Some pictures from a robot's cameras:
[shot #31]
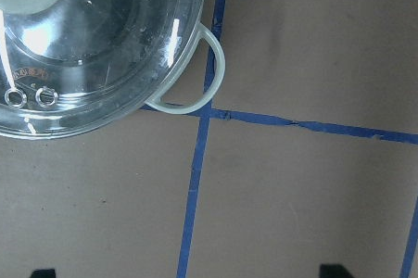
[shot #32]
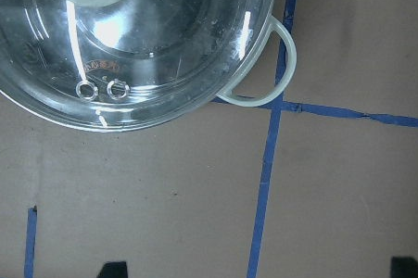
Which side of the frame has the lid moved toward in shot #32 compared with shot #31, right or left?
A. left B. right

B.

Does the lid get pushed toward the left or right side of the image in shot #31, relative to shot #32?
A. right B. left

B.

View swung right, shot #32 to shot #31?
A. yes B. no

A.

